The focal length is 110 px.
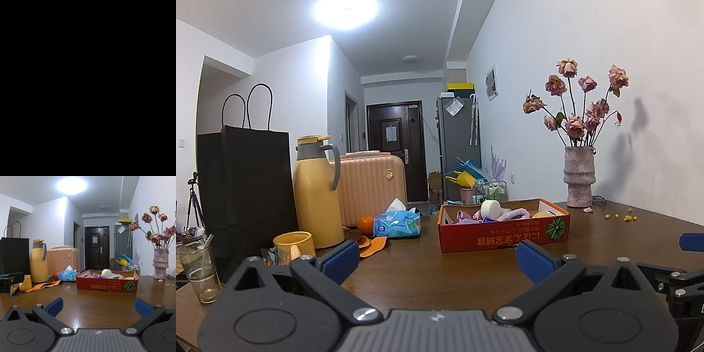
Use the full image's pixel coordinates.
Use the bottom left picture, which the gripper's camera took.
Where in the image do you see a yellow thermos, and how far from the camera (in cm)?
(38,261), 73.6 cm

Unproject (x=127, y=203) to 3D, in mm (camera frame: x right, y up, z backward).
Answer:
(1246, 2028, -3086)

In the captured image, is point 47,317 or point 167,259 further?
point 167,259

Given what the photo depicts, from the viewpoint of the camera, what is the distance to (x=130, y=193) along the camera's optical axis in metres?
2.413

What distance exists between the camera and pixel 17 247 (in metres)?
0.620

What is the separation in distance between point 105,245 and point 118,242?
179.8cm

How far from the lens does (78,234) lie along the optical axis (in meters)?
4.559

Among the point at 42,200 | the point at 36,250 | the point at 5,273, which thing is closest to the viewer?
the point at 5,273

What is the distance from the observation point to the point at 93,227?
5.083m

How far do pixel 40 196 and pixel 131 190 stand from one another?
8.559ft

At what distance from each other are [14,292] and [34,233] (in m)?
3.324

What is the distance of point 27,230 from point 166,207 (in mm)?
3932

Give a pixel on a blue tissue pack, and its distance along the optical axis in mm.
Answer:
[67, 276], 755 mm

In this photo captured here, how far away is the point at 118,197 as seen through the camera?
9.939 feet

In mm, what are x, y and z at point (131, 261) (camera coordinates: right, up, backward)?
(1103, 67, -2667)

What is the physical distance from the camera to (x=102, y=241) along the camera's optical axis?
5087 millimetres

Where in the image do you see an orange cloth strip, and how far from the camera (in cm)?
(44,285), 66.9 cm

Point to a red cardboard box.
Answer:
[106, 286]

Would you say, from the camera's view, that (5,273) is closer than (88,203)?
Yes

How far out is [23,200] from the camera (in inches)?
106.43

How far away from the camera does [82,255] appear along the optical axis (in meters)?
5.078
